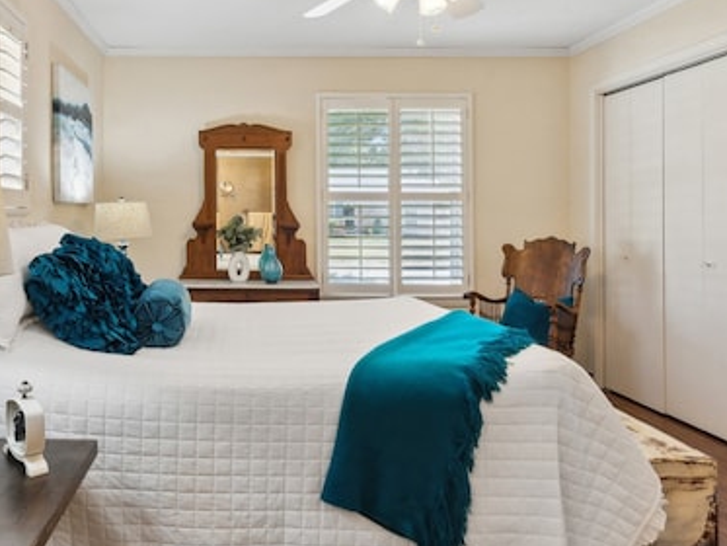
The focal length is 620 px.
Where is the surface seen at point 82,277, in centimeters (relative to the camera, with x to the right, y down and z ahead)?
(-91, 1, 198)

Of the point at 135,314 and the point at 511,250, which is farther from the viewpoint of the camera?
the point at 511,250

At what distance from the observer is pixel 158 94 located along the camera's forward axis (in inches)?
170

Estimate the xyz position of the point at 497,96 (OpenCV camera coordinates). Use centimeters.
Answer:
(99, -132, 453)

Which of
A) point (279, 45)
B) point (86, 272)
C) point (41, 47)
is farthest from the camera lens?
point (279, 45)

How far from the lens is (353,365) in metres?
1.85

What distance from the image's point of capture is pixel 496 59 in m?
4.51

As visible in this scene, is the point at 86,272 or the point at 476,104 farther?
the point at 476,104

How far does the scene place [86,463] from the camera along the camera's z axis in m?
1.44

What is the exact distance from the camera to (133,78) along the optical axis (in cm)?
428

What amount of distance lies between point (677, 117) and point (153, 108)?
11.3 feet

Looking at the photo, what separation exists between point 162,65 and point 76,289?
290 cm

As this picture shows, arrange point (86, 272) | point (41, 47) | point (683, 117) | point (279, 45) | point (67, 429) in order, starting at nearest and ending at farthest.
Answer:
1. point (67, 429)
2. point (86, 272)
3. point (41, 47)
4. point (683, 117)
5. point (279, 45)

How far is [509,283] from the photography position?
444 cm

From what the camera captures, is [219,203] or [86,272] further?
[219,203]

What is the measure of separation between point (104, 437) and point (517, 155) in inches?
146

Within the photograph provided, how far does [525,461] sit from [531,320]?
1.80 metres

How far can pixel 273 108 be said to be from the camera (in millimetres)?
4400

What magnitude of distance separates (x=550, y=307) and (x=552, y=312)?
3.4 inches

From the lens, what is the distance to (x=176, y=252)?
441 centimetres

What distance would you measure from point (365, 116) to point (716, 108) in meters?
2.20

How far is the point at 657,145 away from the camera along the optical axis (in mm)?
3784

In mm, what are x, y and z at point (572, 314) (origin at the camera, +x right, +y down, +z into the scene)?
(1237, 240, 3762)
